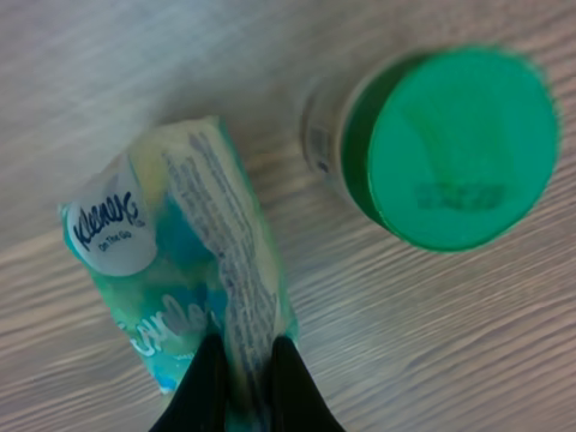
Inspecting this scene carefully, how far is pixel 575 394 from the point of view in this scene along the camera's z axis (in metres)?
0.294

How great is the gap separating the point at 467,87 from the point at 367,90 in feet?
0.097

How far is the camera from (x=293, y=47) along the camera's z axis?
183mm

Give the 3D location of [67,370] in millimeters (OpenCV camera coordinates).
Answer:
(-122, 85, 206)

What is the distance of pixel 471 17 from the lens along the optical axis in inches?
7.76

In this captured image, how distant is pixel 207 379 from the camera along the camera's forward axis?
70 millimetres

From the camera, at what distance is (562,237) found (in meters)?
0.249

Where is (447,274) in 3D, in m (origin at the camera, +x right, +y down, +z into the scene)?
(0.094, 0.035, 0.239)

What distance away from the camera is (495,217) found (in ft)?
0.438

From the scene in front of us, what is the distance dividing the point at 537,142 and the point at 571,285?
0.182 meters

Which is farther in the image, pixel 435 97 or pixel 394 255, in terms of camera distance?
pixel 394 255

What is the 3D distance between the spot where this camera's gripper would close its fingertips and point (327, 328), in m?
0.145

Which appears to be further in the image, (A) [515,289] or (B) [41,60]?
(A) [515,289]

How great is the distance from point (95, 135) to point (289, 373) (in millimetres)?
152

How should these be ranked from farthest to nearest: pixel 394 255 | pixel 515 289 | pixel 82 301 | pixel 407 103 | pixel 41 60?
pixel 515 289
pixel 394 255
pixel 82 301
pixel 41 60
pixel 407 103

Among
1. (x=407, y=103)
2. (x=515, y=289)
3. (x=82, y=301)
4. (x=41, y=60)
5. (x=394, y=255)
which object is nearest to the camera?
(x=407, y=103)

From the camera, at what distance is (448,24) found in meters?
0.196

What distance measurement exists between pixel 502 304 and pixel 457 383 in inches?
2.42

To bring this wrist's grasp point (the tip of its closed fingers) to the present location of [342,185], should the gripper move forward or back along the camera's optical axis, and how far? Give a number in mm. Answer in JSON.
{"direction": "forward", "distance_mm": 53}

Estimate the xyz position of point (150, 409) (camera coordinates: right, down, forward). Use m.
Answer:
(-0.082, 0.115, 0.225)

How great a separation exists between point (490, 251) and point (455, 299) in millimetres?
36

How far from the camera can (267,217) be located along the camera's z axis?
20.5 cm

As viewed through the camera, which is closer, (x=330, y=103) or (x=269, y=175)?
(x=330, y=103)

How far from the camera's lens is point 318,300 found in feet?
0.742

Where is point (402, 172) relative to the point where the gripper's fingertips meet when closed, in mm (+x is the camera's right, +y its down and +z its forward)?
(42, -48, 28)

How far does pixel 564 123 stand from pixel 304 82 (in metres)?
0.151

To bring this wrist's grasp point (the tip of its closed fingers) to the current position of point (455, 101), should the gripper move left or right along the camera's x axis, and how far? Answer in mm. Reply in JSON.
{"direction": "right", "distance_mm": 57}
